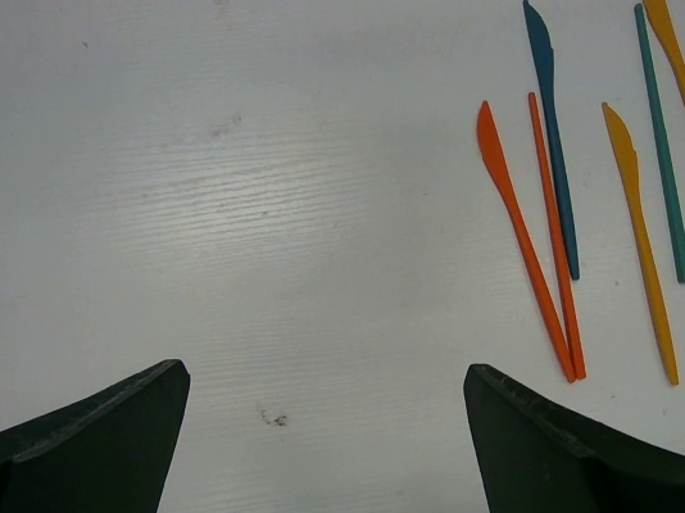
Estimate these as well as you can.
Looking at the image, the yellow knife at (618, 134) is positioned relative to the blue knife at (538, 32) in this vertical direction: down.
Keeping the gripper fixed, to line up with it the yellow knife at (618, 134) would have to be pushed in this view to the left.
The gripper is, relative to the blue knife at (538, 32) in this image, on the left.
